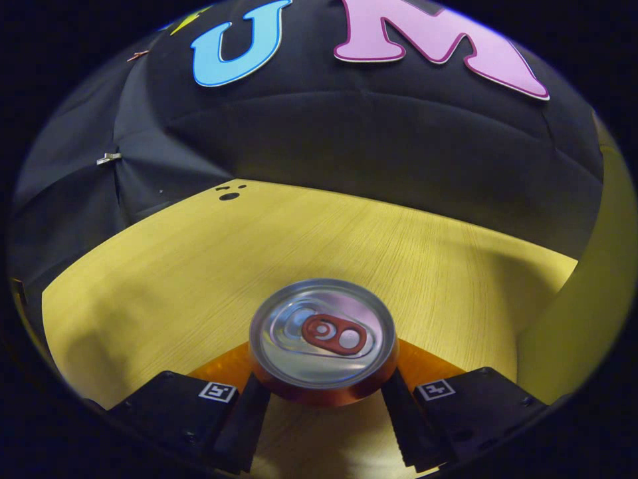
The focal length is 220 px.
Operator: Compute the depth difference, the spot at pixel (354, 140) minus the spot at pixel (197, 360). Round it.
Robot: 22 cm
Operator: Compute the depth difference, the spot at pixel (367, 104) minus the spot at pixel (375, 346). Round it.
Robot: 21 cm
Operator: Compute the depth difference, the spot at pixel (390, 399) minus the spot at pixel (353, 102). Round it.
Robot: -23 cm
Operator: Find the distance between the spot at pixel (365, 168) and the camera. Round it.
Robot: 41 cm
